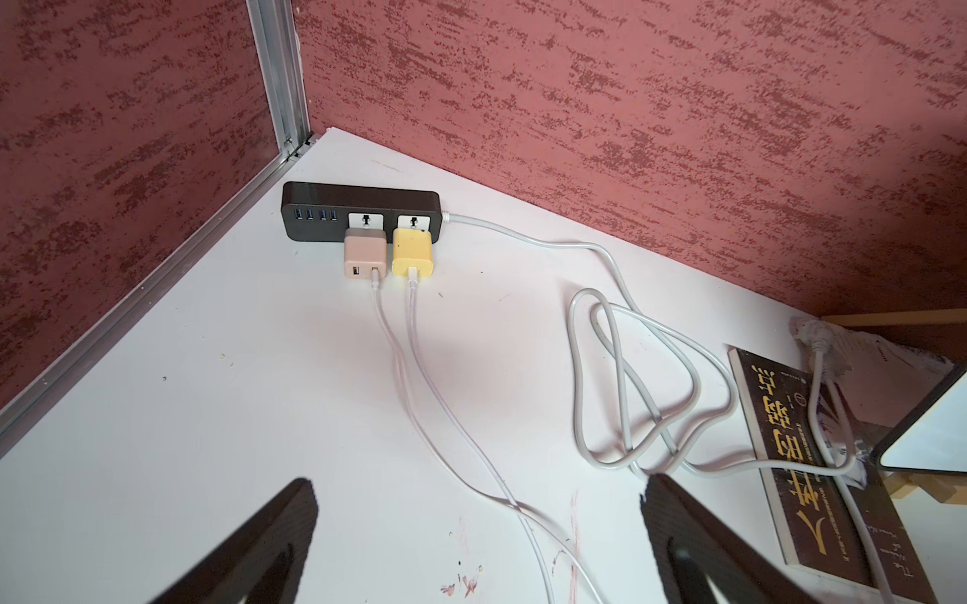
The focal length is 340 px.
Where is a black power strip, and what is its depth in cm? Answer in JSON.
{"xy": [320, 208], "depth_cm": 33.5}
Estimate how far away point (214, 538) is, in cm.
22.1
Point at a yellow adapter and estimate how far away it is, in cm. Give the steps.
Location: (411, 242)
Endpoints: (393, 252), (432, 253)
Size in the image = sqrt((432 - 393)**2 + (253 - 252)**2) = 39 px
True size ~ 4.0 cm
Distance = focal length * true size / size in the image = 340 * 4.0 / 39 = 34.9 cm
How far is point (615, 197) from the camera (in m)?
0.459
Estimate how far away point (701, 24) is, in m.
0.316
